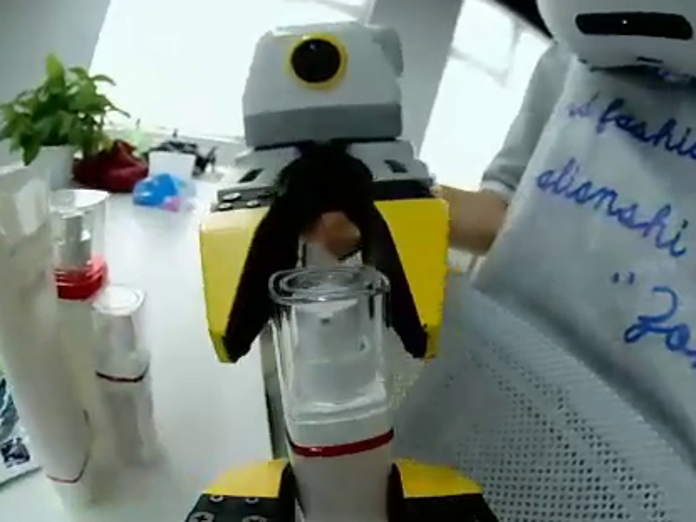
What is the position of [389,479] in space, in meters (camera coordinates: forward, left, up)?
(0.091, -0.013, -0.064)

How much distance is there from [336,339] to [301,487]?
4.7 cm

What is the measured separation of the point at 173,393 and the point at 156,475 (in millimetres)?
85

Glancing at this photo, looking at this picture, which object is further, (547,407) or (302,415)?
(547,407)

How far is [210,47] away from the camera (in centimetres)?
179.8

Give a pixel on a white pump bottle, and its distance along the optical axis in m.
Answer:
[337,401], 0.084 m

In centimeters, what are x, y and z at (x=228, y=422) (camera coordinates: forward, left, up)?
(24.2, 9.2, -12.2)

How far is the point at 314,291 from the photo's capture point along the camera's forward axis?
0.273ft

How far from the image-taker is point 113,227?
1.821 ft

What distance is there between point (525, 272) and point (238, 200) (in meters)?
0.167

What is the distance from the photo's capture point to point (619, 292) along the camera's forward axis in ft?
0.447

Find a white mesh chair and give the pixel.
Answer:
(564, 452)

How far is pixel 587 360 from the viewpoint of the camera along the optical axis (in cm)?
14.5

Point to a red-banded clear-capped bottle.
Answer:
[77,242]

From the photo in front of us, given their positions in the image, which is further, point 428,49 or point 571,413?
point 428,49

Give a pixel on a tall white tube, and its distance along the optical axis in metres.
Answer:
(27,318), 0.092 metres

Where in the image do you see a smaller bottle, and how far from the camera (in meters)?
(119,368), 0.144 meters

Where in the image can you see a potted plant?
[61, 116]

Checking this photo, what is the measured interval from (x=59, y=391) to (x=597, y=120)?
12.83 inches

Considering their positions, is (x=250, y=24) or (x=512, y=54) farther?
(x=512, y=54)

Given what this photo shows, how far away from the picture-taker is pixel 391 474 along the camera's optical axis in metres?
0.093

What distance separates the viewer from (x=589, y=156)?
171 mm

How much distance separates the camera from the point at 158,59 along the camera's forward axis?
1.705m
